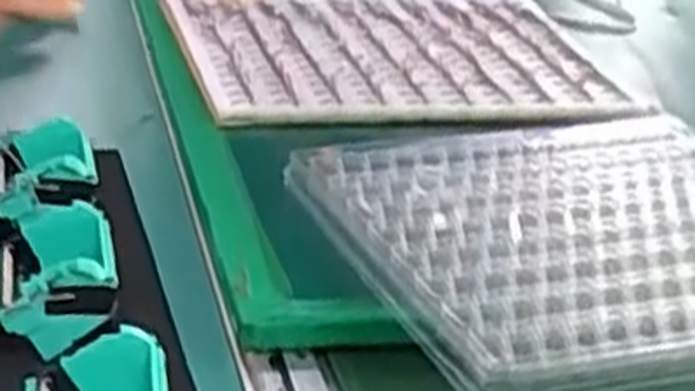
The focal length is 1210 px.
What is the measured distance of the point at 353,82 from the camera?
0.93 meters

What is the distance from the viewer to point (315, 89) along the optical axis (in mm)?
899

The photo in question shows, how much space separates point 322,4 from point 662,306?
1.938 feet

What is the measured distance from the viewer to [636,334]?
0.61 meters

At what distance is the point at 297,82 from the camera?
2.945 feet

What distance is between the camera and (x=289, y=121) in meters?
0.87

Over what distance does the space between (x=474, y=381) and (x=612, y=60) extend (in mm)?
743

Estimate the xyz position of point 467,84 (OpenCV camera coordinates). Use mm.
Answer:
(90, -85, 938)

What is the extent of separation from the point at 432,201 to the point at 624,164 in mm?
143

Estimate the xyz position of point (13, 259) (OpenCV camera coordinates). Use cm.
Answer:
(-17.4, 3.3, 61.4)

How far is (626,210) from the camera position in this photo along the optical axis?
0.74 meters

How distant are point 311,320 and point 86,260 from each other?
0.390 feet

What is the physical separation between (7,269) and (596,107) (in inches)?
18.85

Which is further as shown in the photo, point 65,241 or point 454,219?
point 454,219

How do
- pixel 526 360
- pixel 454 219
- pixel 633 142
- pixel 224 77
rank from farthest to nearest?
1. pixel 224 77
2. pixel 633 142
3. pixel 454 219
4. pixel 526 360

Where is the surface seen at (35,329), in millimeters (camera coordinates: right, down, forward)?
(-148, 64, 561)

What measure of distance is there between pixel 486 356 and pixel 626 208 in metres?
0.19

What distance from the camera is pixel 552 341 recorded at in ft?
1.95

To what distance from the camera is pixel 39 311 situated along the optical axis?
21.88 inches

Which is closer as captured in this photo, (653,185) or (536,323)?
(536,323)

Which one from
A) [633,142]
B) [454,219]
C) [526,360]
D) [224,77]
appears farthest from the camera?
[224,77]

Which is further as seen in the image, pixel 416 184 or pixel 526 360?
pixel 416 184

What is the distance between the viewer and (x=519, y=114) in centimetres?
91.4
